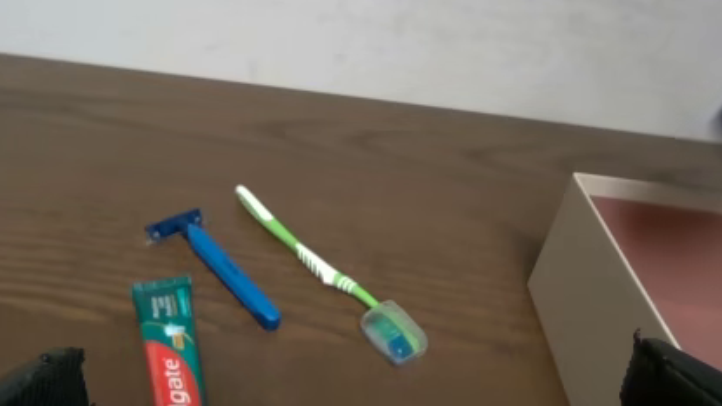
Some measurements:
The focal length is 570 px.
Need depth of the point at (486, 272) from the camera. I'd estimate 40.4 centimetres.
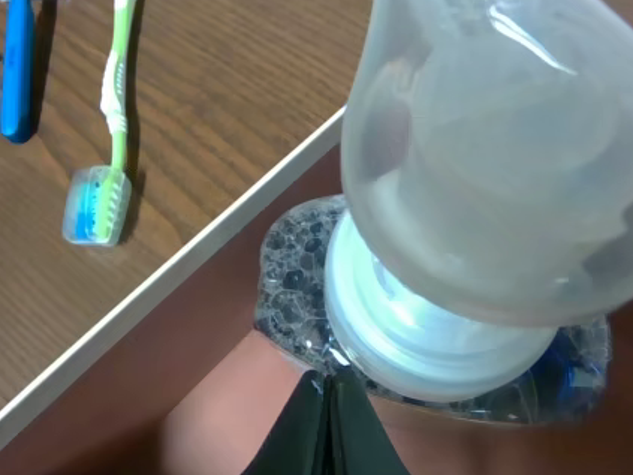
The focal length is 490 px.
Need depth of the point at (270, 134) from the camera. I'd estimate 24.3 centimetres.
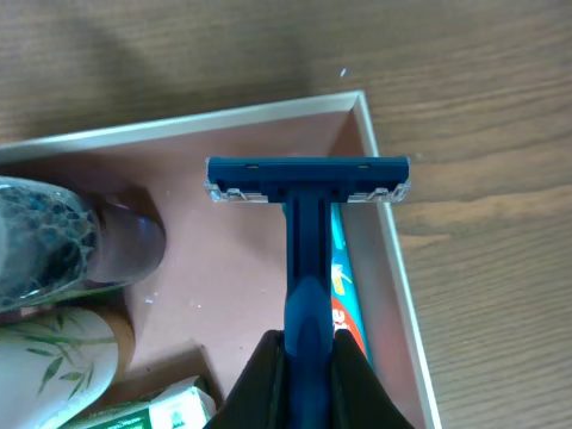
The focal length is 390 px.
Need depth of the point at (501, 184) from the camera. I'd estimate 24.1 centimetres.
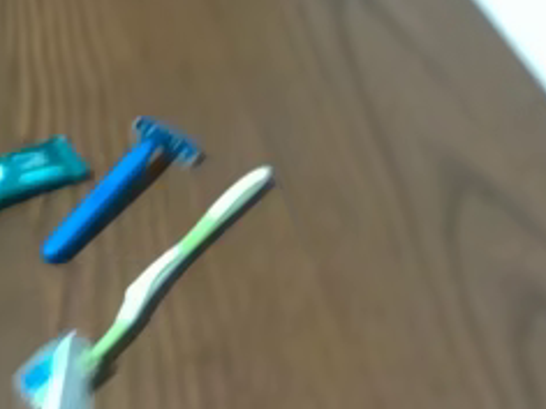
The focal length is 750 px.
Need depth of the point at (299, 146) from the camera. I'd estimate 46.5 centimetres.
